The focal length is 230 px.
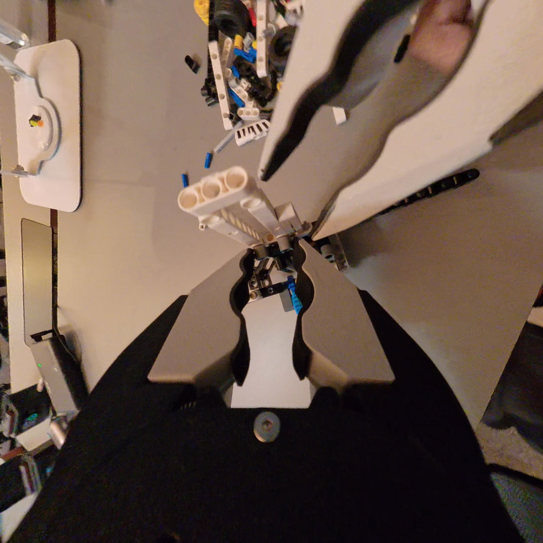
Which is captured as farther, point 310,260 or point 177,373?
point 310,260

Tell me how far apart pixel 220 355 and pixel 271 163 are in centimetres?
8.5

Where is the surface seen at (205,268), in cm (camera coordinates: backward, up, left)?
(-26.8, 0.4, 7.7)

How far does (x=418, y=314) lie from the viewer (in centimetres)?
18.9

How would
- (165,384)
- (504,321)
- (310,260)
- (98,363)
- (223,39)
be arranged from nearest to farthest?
(165,384) < (310,260) < (504,321) < (223,39) < (98,363)

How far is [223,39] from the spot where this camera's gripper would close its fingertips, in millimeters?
230

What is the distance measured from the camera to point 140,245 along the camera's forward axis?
0.304m

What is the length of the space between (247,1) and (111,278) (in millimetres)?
356

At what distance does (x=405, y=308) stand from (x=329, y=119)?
17.5 centimetres

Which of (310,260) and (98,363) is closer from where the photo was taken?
(310,260)

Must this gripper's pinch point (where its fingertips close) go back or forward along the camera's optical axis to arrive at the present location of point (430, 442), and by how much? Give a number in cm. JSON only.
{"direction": "back", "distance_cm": 10.2}

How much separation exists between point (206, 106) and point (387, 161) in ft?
0.785

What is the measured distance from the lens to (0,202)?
5.497ft

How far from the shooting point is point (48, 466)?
40.8 cm

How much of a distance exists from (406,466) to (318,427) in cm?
1.7

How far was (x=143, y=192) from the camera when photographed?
11.45 inches

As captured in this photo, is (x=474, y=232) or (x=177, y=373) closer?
(x=177, y=373)

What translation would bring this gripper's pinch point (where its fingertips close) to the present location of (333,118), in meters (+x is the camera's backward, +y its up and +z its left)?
(-0.043, 0.117, -0.053)

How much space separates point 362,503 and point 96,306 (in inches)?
16.97

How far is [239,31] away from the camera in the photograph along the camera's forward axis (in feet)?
0.685

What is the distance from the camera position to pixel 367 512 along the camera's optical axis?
0.039m

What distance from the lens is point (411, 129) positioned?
0.234 ft

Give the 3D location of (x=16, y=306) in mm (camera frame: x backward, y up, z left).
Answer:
(-460, -72, 514)

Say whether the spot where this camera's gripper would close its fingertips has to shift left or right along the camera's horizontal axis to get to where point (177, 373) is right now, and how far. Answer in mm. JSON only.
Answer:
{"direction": "left", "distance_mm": 27}

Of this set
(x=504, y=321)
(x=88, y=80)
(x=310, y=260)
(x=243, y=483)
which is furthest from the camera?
(x=88, y=80)

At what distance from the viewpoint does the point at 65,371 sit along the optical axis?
1.226ft

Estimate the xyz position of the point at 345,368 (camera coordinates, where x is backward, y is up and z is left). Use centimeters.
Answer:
(-6.6, -2.8, -2.1)
